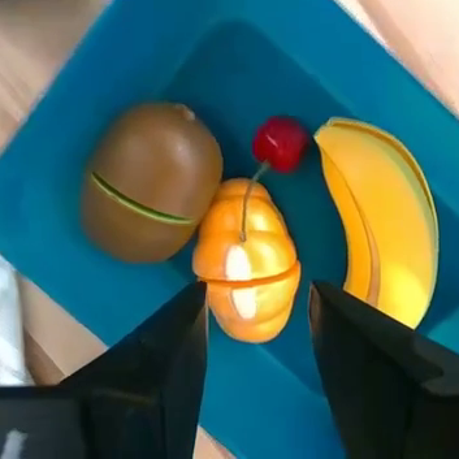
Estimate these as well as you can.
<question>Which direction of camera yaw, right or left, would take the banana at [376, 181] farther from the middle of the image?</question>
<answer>left</answer>
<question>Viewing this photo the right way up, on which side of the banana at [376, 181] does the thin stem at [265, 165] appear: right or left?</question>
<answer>left</answer>
